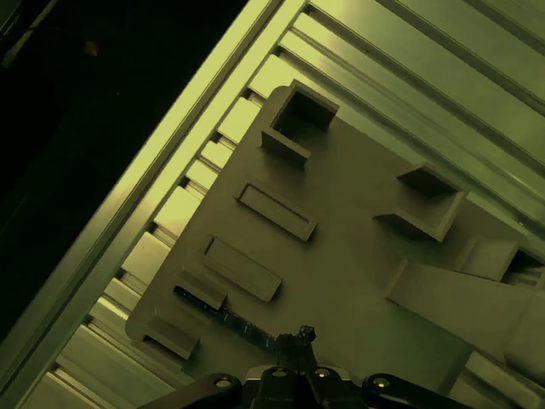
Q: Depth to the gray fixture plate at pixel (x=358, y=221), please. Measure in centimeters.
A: Approximately 23.7cm
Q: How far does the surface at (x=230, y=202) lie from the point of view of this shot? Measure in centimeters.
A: Approximately 23.6cm
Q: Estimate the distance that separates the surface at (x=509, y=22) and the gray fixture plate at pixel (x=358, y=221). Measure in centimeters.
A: Approximately 19.4cm
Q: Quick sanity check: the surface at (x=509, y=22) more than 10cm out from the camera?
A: Yes
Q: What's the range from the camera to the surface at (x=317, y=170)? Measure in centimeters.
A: Approximately 23.8cm
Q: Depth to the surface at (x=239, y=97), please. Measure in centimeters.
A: Approximately 24.7cm
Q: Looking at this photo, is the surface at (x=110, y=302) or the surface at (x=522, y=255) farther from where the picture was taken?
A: The surface at (x=110, y=302)
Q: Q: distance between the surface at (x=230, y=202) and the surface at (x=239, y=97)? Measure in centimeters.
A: Approximately 7.8cm
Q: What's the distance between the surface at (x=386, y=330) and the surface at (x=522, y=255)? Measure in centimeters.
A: Approximately 9.8cm
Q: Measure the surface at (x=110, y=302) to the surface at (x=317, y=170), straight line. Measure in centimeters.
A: Approximately 17.3cm
